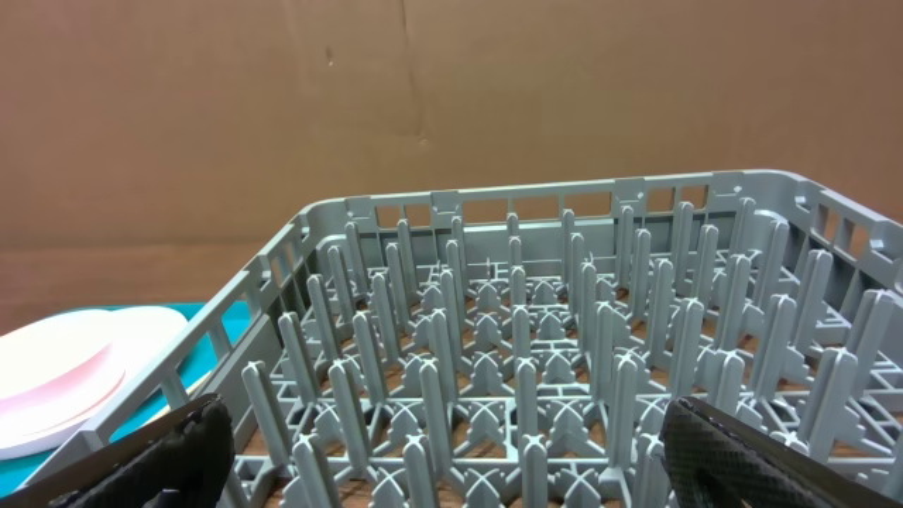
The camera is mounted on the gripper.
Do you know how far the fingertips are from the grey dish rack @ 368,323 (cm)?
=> I estimate 23.3 centimetres.
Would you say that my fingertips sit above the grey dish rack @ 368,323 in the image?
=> No.
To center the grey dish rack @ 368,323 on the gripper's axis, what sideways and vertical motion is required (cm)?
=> You'd move 5.6 centimetres to the left and 10.8 centimetres down.
